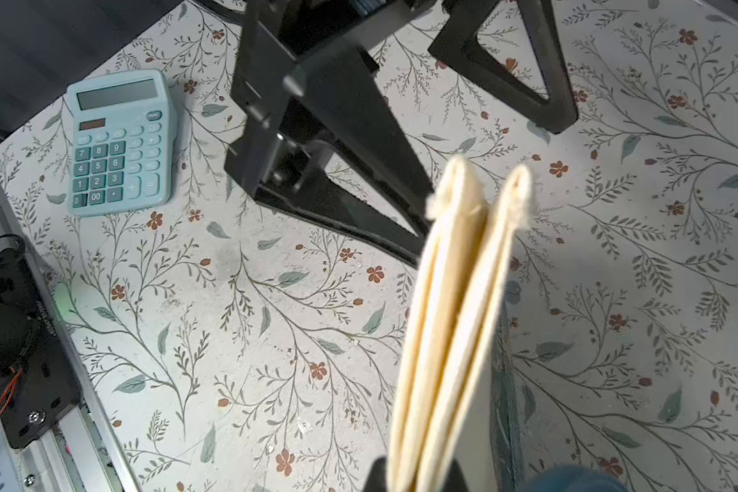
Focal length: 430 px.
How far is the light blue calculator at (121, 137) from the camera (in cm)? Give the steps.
Real size: about 14.8 cm
Edge pixels: (119, 72), (125, 210)
Apparent size = sqrt((125 - 119)^2 + (210 - 72)^2) = 138 px
Depth = focal length * real size / apparent size = 430 * 14.8 / 138 = 46.1 cm
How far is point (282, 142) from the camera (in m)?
0.150
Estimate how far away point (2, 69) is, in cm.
54.3
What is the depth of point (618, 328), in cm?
36.2
